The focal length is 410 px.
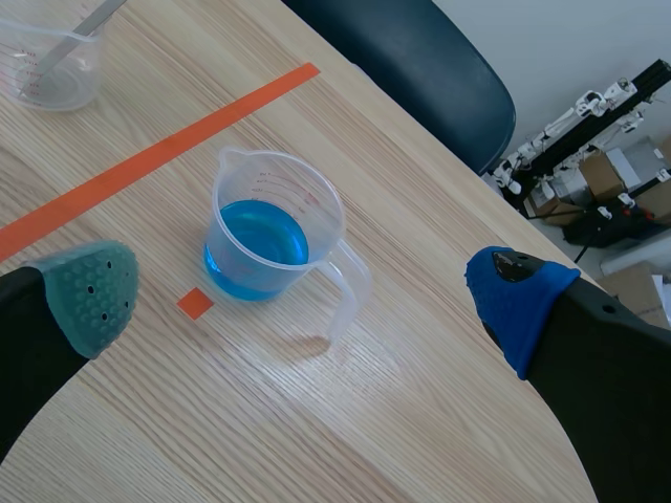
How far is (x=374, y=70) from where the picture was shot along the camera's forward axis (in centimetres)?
62.9

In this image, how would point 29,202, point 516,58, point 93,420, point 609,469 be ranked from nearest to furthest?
point 609,469
point 93,420
point 29,202
point 516,58

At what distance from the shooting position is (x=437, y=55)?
1.932 feet

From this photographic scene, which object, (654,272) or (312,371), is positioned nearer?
(312,371)

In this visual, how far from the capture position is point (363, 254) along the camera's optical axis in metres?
0.407

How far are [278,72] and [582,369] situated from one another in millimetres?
477

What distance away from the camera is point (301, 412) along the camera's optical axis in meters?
0.306

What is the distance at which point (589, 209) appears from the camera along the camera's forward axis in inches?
88.99

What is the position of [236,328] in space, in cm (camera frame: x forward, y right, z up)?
(31.3, -8.1, -6.0)

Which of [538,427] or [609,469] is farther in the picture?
[538,427]

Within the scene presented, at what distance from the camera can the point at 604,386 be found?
0.072 m

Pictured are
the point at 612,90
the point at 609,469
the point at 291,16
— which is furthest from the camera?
the point at 612,90

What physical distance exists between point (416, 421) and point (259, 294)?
0.173m

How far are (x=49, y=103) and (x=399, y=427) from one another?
1.243 feet

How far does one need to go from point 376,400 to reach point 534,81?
180.1 cm

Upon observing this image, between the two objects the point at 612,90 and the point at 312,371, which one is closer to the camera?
the point at 312,371

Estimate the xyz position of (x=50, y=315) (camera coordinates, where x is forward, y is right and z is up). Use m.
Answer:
(0.081, -0.058, -0.013)

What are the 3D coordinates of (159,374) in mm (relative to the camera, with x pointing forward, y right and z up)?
(274, -122, -84)

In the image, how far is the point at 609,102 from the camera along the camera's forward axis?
1591mm

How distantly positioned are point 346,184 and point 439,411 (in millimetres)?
241

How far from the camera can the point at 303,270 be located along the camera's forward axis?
10.78 inches

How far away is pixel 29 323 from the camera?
0.252 feet

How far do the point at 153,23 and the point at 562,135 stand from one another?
75.15 inches
